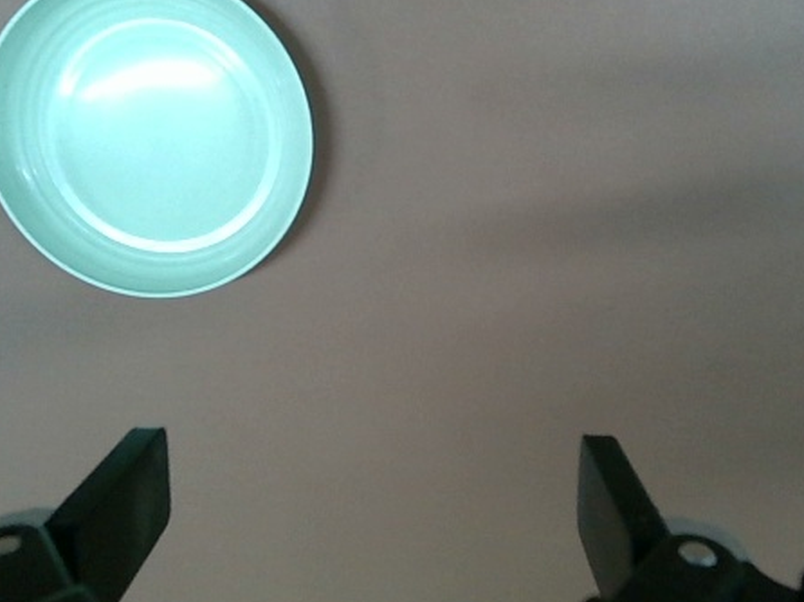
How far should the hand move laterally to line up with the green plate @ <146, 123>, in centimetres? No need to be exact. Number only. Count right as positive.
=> -16
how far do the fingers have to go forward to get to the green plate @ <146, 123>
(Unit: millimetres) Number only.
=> 278
